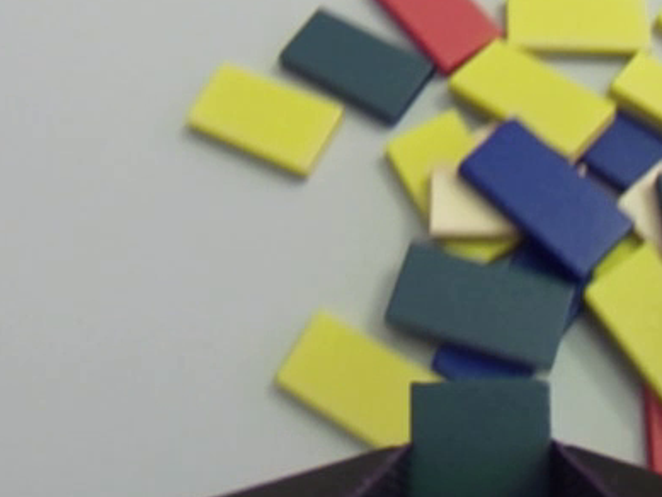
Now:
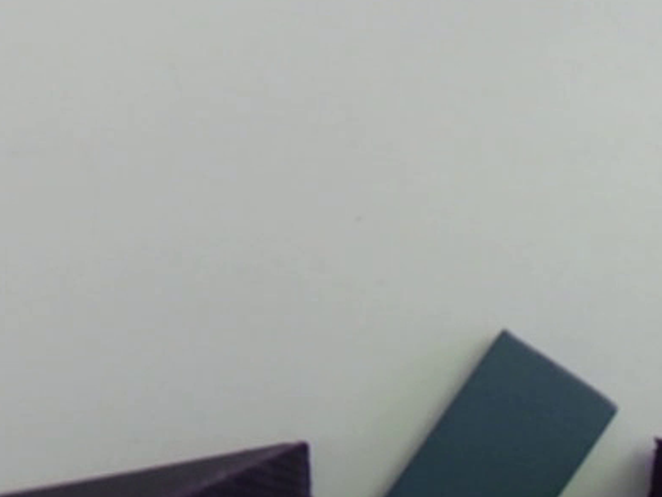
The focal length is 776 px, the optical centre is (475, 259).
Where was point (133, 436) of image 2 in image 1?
out of view
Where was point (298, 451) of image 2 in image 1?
on the gripper
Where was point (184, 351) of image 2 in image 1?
out of view
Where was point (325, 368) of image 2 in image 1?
out of view
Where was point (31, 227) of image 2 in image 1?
out of view
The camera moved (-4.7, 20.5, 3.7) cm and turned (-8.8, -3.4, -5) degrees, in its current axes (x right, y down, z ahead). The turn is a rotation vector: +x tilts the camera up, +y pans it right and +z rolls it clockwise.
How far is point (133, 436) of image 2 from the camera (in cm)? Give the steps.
Same point in image 1: out of view, so can't triangulate
Depth ≈ 11.9 cm
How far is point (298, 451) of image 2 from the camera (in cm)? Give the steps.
Same point in image 1: it moves with the camera, so can't triangulate
Depth ≈ 10.9 cm
